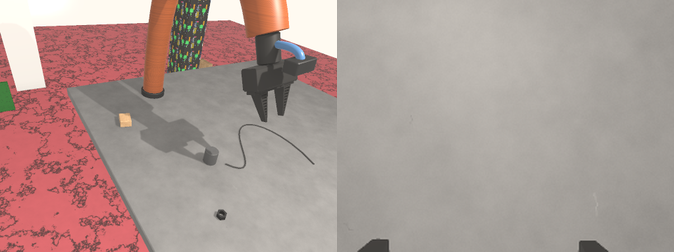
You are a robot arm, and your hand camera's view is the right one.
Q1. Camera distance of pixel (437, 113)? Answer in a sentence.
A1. The depth of pixel (437, 113) is 303 millimetres.

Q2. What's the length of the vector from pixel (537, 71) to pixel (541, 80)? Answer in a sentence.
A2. A string stretched from pixel (537, 71) to pixel (541, 80) would measure 6 millimetres.

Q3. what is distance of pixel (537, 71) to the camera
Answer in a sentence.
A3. The estimated depth of pixel (537, 71) from the camera is 303 millimetres.

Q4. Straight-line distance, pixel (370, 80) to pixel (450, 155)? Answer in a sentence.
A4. From pixel (370, 80) to pixel (450, 155) it is 76 millimetres.

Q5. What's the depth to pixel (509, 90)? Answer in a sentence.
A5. From the lens, pixel (509, 90) is about 303 millimetres away.

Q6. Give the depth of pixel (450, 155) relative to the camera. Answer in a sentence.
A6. Pixel (450, 155) appears at a camera distance of 299 millimetres.

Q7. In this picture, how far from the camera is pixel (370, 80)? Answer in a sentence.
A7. From the look of it, pixel (370, 80) is 309 millimetres from the camera.

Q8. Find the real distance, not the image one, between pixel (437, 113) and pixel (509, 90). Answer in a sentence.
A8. The vector from pixel (437, 113) to pixel (509, 90) has a length of 50 millimetres.

